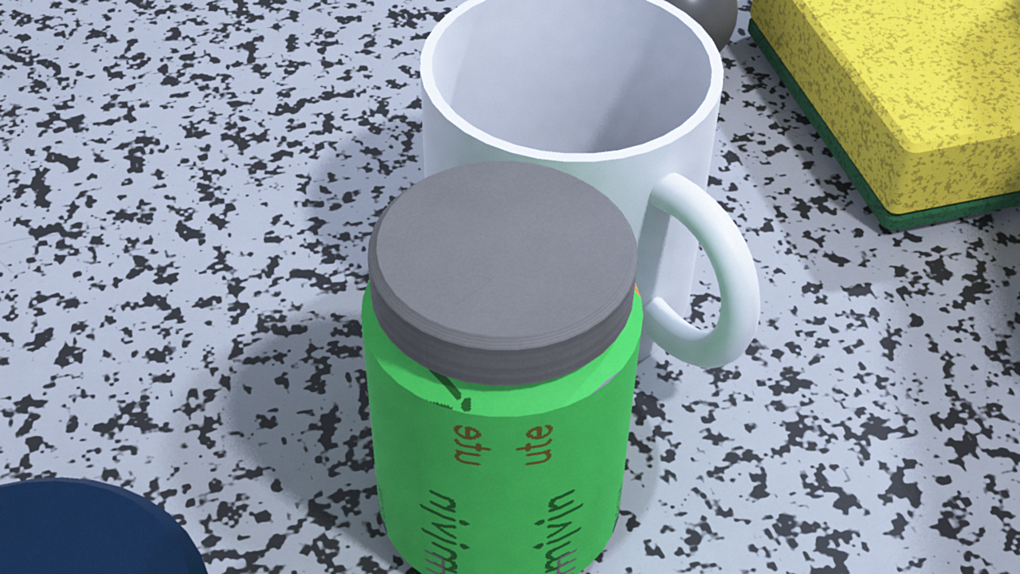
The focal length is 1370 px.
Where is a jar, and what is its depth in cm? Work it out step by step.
Position in the image: (500, 368)
Edge pixels: (366, 367), (636, 367)
Span in pixels = 636 − 366 = 270 px
True span ≈ 5.9 cm
Distance from the camera = focal length × true span ÷ span in pixels = 1370 × 5.9 ÷ 270 = 29.9 cm
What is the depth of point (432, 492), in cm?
31.2
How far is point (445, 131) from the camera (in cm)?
35.0
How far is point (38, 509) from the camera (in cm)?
31.7
